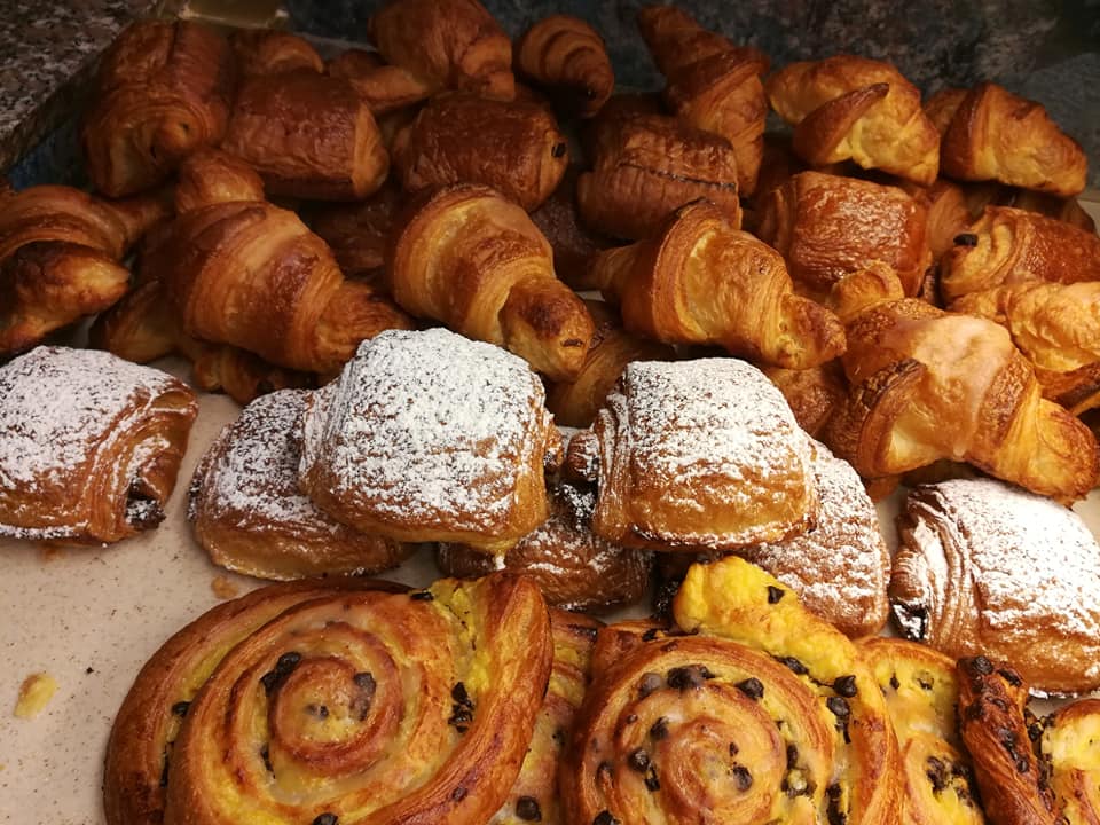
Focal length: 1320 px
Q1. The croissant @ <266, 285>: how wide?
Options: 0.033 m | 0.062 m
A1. 0.062 m

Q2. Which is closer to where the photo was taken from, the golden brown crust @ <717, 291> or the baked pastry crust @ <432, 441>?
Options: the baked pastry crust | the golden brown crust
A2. the baked pastry crust

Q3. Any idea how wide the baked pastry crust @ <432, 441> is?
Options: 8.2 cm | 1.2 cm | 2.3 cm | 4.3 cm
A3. 8.2 cm

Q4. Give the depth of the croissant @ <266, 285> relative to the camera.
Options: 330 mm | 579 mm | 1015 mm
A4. 579 mm

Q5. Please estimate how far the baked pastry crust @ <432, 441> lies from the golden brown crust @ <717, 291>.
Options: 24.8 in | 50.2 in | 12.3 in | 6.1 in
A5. 6.1 in

